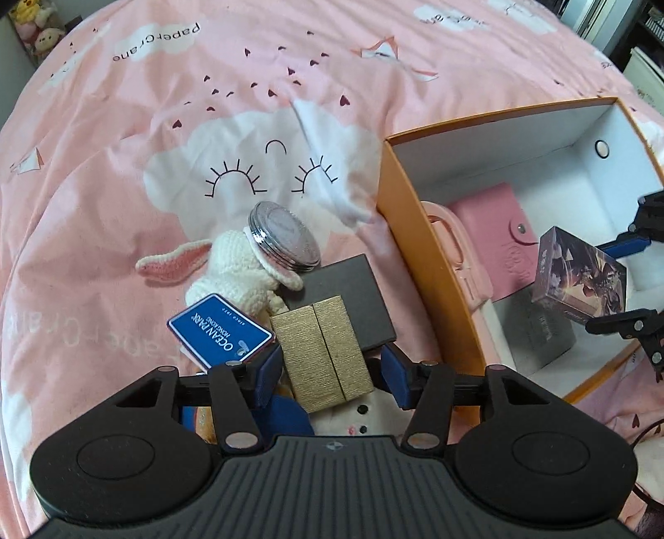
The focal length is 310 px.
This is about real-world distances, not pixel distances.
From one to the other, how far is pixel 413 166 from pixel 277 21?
1.185 feet

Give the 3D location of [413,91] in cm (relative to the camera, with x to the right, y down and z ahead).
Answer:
(9.0, -20.6, 29.4)

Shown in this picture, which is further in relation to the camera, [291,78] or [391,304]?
[291,78]

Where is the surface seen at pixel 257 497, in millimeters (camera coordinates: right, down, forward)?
(-13, 38, 42)

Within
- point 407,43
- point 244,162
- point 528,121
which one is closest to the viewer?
point 528,121

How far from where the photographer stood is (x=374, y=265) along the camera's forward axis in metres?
0.27

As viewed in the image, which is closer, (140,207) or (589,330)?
(589,330)

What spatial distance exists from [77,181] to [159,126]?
0.10 metres

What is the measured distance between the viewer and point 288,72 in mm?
311

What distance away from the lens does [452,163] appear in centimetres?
25.2

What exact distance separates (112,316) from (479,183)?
1.201 feet

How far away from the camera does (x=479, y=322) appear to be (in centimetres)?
22.0

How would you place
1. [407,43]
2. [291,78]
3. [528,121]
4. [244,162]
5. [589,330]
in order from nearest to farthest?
[589,330] < [528,121] < [244,162] < [291,78] < [407,43]

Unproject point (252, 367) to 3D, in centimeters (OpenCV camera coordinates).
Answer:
(-3.0, 3.3, 10.8)

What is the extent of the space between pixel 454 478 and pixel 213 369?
8.2 cm

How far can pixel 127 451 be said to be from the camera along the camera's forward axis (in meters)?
0.05

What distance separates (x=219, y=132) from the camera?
264 millimetres

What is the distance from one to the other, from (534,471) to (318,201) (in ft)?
0.92

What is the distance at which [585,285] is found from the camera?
0.17 m

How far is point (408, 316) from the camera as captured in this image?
0.830 feet

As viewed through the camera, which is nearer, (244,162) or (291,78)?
(244,162)

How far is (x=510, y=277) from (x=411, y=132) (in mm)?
167

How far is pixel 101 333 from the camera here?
18.3cm
